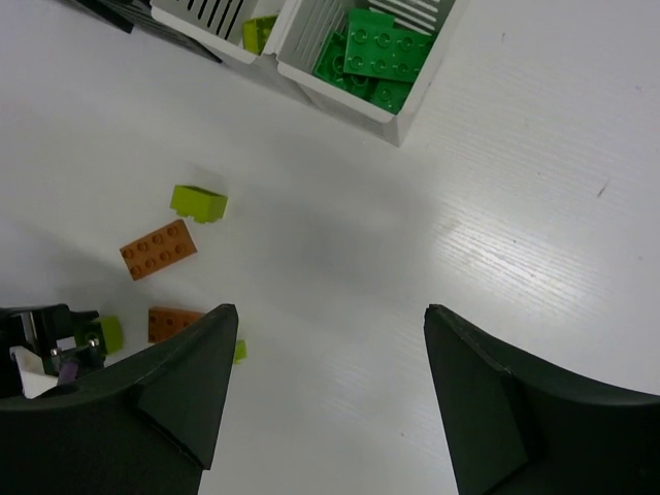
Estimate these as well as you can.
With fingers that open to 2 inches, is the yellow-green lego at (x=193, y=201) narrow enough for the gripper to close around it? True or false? True.
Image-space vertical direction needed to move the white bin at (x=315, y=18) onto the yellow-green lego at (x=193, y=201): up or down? down
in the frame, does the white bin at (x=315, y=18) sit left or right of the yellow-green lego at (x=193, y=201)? right
